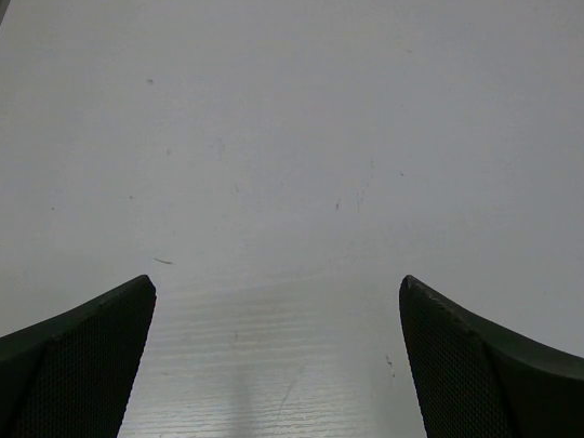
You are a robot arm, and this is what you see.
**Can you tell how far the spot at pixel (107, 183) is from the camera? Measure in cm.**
30 cm.

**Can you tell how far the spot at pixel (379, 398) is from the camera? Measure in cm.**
21 cm.

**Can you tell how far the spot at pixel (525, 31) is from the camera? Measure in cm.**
35 cm.

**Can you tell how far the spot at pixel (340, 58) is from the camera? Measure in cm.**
35 cm.

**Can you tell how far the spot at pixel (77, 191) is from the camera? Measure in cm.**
29 cm.

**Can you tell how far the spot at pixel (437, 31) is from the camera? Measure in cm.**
36 cm.

